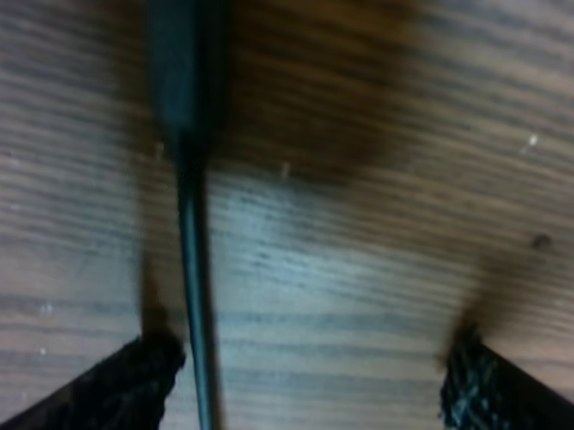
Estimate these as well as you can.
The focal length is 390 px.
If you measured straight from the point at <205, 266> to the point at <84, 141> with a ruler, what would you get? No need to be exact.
About 3 centimetres, straight-line.
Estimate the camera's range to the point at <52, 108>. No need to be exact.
It's about 7 centimetres away.
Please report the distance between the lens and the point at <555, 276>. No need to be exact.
Approximately 8 centimetres.
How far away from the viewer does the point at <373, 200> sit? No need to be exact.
About 7 centimetres.
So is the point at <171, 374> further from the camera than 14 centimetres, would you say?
no
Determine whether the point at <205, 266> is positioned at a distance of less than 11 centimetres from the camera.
yes
